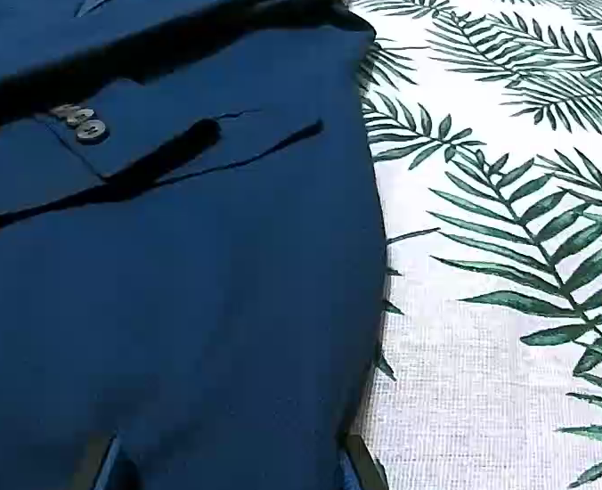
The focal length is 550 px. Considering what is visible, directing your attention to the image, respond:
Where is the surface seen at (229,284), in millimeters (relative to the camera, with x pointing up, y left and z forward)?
(-10, 19, 145)

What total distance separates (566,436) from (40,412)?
0.124 m

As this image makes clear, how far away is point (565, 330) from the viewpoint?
140 millimetres

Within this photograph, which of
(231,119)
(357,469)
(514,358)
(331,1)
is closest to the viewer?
(357,469)

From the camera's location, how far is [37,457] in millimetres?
108

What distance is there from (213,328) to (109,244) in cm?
4.6

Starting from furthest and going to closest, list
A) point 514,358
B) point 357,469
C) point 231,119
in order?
point 231,119
point 514,358
point 357,469

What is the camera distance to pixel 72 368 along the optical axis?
124 millimetres

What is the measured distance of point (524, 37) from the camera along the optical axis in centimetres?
31.0

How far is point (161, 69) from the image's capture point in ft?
0.843

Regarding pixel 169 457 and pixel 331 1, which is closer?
pixel 169 457

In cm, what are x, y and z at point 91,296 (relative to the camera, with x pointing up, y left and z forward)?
(-1.3, 5.5, 14.1)

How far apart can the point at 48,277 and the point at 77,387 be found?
0.039 metres

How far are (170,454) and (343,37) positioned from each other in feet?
0.771

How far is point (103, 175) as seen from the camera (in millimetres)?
177

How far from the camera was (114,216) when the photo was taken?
0.166 m

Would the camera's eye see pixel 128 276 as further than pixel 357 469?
Yes

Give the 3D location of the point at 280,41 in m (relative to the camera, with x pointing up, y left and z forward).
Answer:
(0.105, 0.008, 0.276)

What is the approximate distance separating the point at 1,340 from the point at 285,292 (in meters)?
0.075

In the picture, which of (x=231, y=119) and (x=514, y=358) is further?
(x=231, y=119)

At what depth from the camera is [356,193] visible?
17.1cm

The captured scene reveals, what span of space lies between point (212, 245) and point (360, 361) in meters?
0.056

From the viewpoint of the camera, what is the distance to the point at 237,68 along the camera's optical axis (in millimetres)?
253
